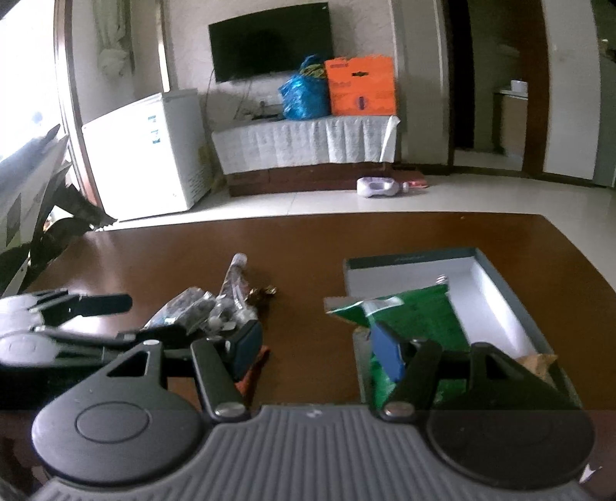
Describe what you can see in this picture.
I see a brown table with a grey bin holding a green packet and some crinkled clear plastic and small items beside it, with black gripper parts in front and a room with a wall-mounted screen behind.
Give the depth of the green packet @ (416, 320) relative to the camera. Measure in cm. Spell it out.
Nineteen centimetres.
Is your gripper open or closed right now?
It's open.
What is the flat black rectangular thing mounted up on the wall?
It's a television screen.
